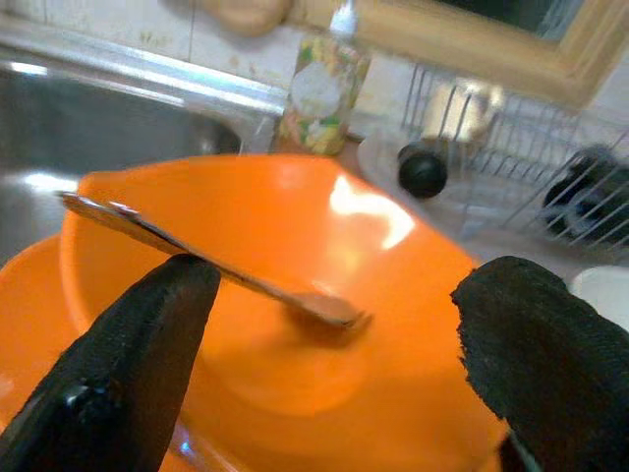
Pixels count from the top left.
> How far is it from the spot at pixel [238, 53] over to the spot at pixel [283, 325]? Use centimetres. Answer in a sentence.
The segment joining the spot at pixel [238, 53] and the spot at pixel [283, 325] has a length of 45.7 cm.
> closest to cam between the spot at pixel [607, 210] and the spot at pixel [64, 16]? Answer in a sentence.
For the spot at pixel [607, 210] versus the spot at pixel [64, 16], closer to the camera is the spot at pixel [607, 210].
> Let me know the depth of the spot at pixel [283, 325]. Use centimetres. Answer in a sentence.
In camera coordinates, the spot at pixel [283, 325] has a depth of 21.5 cm.
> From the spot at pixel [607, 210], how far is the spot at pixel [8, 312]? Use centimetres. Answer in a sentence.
The straight-line distance between the spot at pixel [607, 210] and the spot at pixel [8, 312] is 47.3 cm.
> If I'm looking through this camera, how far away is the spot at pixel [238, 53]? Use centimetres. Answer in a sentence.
From the viewpoint of this photo, the spot at pixel [238, 53] is 54.8 cm away.
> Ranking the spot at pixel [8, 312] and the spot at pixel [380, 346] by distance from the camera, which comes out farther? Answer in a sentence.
Of the spot at pixel [8, 312] and the spot at pixel [380, 346], the camera is farther from the spot at pixel [380, 346].
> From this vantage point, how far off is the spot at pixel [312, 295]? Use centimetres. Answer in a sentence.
The range from the camera to the spot at pixel [312, 295] is 23.3 cm.
